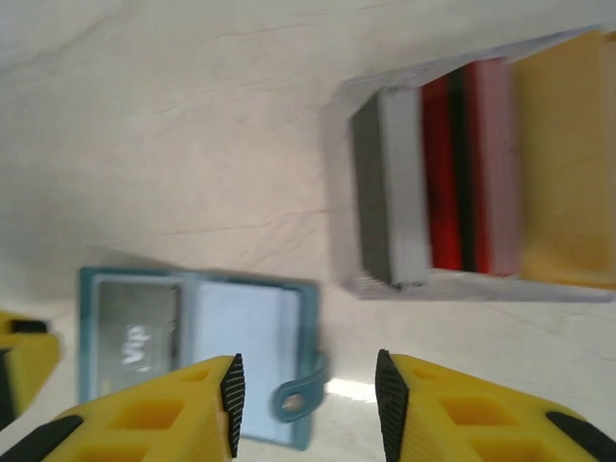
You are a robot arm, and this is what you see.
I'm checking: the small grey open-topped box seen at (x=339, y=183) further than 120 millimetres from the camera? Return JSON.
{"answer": true}
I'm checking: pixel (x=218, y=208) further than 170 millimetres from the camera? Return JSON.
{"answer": true}
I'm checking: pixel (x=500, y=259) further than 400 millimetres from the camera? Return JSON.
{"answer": false}
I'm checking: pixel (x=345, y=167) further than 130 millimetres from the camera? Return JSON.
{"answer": true}
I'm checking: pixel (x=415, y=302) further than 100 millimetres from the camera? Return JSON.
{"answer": true}
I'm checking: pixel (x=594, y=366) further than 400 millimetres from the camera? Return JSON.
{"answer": false}
